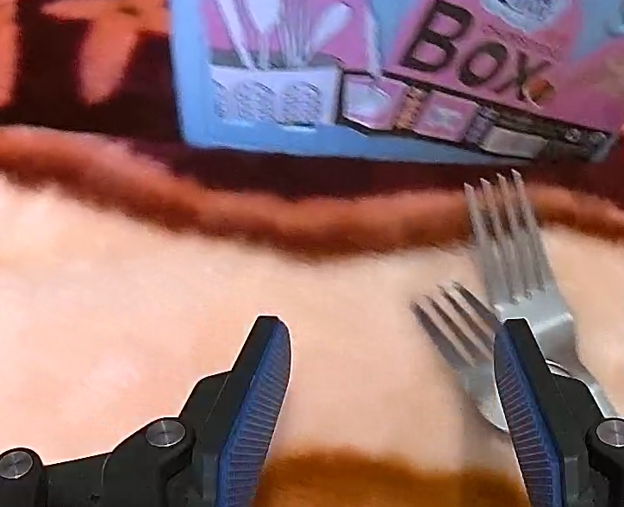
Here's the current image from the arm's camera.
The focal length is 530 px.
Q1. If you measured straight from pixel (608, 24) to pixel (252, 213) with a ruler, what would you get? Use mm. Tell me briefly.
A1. 136 mm

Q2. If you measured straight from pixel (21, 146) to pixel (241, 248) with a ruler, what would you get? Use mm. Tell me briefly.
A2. 101 mm

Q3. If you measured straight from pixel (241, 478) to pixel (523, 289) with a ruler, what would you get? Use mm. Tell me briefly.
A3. 114 mm

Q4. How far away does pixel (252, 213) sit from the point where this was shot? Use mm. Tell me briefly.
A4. About 173 mm.

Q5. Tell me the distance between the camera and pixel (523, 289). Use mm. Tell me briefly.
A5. Roughly 161 mm from the viewpoint.

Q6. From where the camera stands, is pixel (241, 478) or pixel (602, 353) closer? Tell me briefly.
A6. pixel (241, 478)

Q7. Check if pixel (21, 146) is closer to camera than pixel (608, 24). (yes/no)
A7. No.

